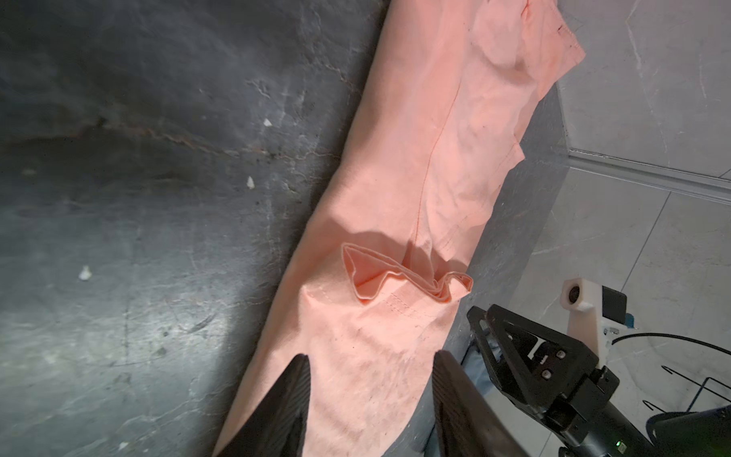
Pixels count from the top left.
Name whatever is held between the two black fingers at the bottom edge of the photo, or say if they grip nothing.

Nothing gripped

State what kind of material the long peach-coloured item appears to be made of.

Fabric

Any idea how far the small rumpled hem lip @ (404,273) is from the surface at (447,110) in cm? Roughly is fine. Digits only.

10

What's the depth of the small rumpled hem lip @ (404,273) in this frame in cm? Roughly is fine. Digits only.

17

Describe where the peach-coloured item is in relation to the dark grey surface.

The peach-coloured item is lying on the dark grey surface.

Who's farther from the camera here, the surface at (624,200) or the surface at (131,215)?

surface at (624,200)

